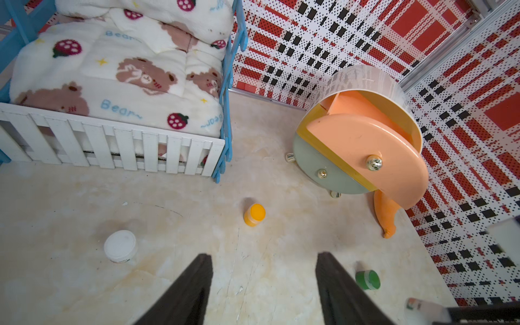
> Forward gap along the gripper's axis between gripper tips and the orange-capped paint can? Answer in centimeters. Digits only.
19.7
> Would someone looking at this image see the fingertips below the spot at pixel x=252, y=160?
yes
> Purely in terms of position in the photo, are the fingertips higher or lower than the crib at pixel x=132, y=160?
lower
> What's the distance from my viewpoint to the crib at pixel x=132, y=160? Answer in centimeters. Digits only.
29.2
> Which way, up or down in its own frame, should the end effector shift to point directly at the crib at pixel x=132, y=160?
down
